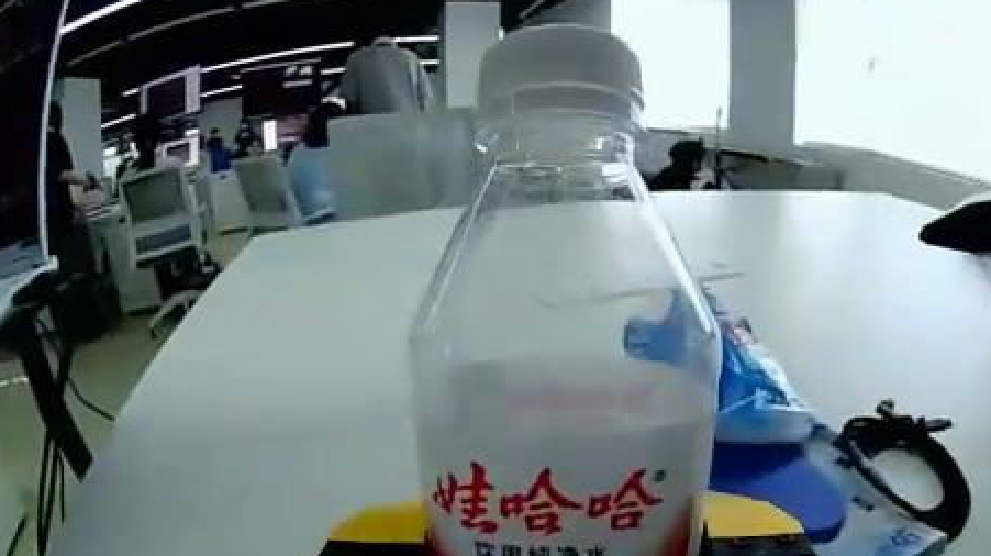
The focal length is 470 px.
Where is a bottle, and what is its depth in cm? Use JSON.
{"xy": [561, 438], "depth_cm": 6.6}
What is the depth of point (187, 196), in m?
2.046
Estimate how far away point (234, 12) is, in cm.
353.0
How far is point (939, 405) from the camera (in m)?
0.283
